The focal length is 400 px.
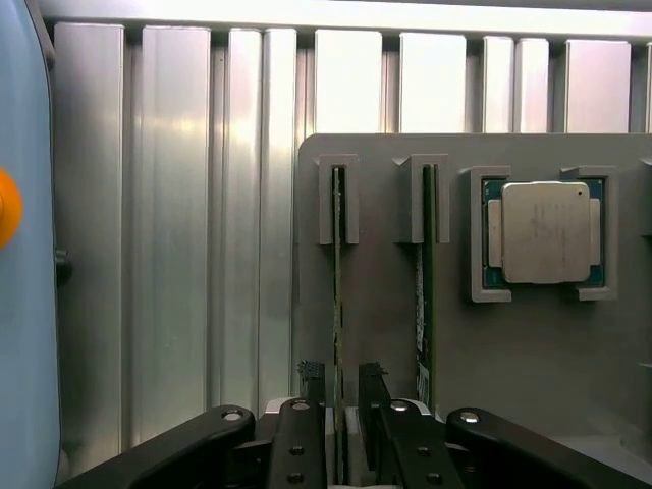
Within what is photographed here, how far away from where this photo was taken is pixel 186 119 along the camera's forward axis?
0.610 feet

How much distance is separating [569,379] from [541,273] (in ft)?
0.187

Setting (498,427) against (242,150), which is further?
(242,150)

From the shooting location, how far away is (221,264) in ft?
0.620

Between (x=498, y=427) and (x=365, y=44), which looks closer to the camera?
(x=498, y=427)

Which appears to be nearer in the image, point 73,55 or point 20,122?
point 20,122

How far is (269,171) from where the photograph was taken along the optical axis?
0.187 meters

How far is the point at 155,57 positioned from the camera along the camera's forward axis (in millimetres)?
185

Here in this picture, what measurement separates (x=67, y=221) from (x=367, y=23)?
16.7 cm

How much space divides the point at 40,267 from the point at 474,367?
18.6 centimetres

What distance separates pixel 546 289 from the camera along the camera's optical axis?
0.599 feet

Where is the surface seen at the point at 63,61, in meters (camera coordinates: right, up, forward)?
(-0.120, 0.086, 0.182)

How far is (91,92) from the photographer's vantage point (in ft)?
0.601

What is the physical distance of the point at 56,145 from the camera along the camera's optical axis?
0.183 meters

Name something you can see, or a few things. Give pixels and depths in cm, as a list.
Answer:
- grey holder [376,336]: 18.1 cm
- ram [338,264]: 15.7 cm

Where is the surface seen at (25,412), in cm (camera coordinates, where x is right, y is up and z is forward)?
(-11.4, -6.2, 15.1)

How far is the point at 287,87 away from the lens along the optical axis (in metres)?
0.187
